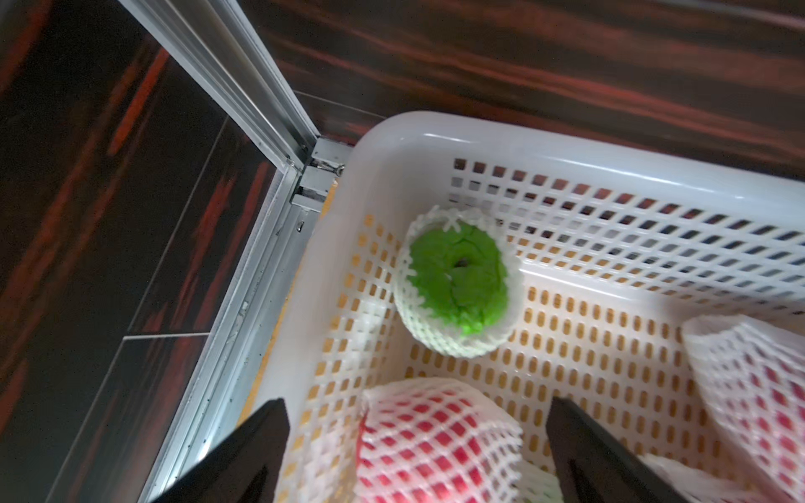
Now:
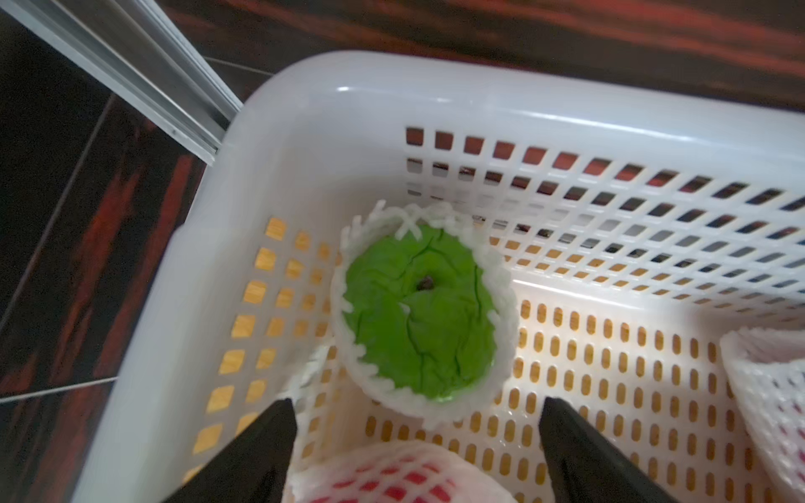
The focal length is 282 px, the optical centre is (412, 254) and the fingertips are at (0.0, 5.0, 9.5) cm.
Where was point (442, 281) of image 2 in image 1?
[473, 261]
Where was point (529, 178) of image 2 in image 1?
[536, 194]
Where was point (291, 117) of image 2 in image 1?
[386, 150]
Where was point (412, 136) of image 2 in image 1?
[458, 163]
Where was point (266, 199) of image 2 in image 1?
[367, 201]
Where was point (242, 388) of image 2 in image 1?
[343, 320]
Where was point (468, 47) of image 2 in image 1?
[495, 101]
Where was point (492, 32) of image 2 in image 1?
[513, 94]
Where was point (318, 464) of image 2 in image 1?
[380, 385]
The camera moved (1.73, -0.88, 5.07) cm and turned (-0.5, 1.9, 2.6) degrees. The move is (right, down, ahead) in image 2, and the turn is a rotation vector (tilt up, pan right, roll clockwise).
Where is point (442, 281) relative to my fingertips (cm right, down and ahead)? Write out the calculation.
In image 1: (473, 261)
Lens distortion: small
Without the rotation = (473, 261) rotated by (0.5, -1.9, -2.6) degrees = (463, 256)
Shift in y = 256 - 281 = -25 px
Pixels from centre = 256 - 254 = 2 px
Depth = (focal length * move down - pixels from centre * move ahead) / shift = (282 * (-0.88) - 2 * 5.07) / (-25) = (-248.16 - 10.14) / (-25) = -258.3 / (-25) = 10.3 cm
Right of the camera = (x - centre x) * depth / focal length = (442 - 412) * 10.3 / 282 = 1.1 cm
Down from the camera = (y - centre y) * depth / focal length = (281 - 254) * 10.3 / 282 = 1.0 cm
From the fingertips = (right, down, depth) - fingertips = (1.1, 1.0, 10.3) - (0.0, 5.0, 9.5) = (1.1, -4.0, 0.8) cm
If I closed now, would that point be between the fingertips? no
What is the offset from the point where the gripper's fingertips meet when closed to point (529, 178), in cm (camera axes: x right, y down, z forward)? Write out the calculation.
In image 1: (536, 194)
Lens distortion: small
Without the rotation = (536, 194) rotated by (0.5, -1.9, -2.6) degrees = (522, 187)
Shift in y = 187 - 178 = 9 px, too small to triangulate
Depth by eye ≈ 10.7 cm
Right of the camera ≈ 4.4 cm
Down from the camera ≈ -2.7 cm
From the fingertips = (right, down, depth) - fingertips = (4.4, -2.7, 10.7) - (0.0, 5.0, 9.5) = (4.4, -7.7, 1.2) cm
If I closed now, would that point be between the fingertips? no
